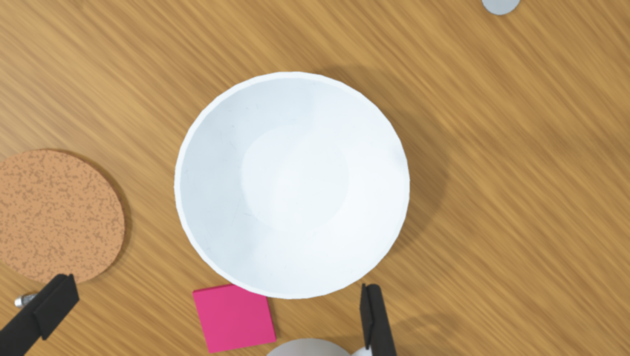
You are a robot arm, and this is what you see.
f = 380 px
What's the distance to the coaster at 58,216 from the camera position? 9.9in
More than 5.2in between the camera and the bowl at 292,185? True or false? true
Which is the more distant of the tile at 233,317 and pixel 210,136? the tile at 233,317
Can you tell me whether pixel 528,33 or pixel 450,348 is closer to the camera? pixel 528,33
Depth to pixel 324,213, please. 10.1in
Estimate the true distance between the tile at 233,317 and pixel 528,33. 10.8in
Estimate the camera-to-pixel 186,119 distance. 9.6in
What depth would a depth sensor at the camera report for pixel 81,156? 9.7in
